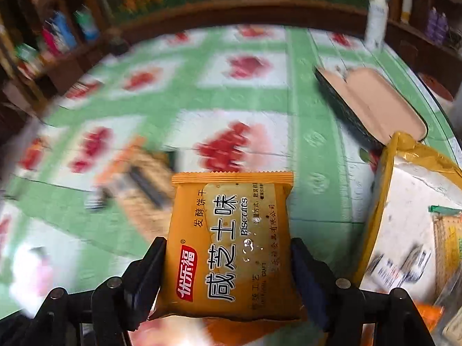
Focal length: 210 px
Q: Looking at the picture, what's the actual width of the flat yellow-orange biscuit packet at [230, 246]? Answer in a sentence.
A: That'd be about 6.6 centimeters.
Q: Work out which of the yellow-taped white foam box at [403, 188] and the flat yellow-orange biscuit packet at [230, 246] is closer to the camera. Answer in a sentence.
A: The flat yellow-orange biscuit packet is nearer.
